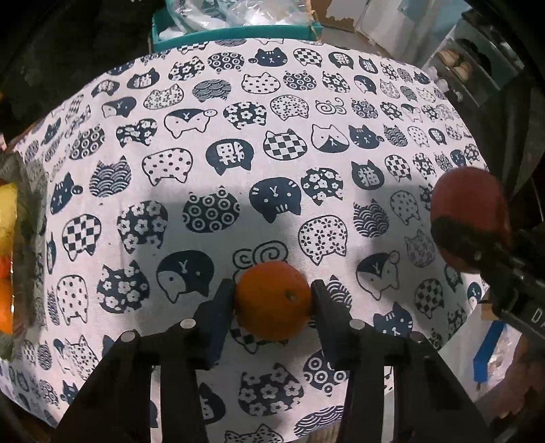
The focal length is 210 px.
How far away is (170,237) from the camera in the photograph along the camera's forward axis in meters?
0.133

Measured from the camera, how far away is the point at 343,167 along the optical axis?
18.1 centimetres

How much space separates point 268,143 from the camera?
6.74 inches

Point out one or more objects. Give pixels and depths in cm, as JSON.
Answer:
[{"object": "cat-print tablecloth", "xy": [238, 136], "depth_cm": 16.6}, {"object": "small orange tangerine", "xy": [273, 300], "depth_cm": 9.7}]

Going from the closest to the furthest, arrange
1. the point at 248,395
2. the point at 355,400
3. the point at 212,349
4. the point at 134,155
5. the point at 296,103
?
the point at 355,400, the point at 212,349, the point at 248,395, the point at 134,155, the point at 296,103

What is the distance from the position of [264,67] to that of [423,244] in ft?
0.846

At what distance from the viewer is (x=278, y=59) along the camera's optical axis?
19.2cm

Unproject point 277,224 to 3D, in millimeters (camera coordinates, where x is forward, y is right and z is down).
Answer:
(154, 5, -4)

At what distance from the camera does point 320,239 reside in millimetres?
156

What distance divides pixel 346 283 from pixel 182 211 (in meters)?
0.131

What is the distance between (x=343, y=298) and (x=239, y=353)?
8.2 cm

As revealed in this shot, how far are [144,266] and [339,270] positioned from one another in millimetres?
140

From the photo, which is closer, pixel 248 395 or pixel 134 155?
pixel 248 395

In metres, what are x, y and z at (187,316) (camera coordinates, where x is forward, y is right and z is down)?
(0.121, -0.055, 0.057)

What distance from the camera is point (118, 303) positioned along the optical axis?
0.340 ft

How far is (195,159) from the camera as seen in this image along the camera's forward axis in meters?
0.152

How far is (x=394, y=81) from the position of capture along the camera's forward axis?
0.755 feet

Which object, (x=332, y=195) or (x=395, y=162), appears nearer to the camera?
(x=332, y=195)
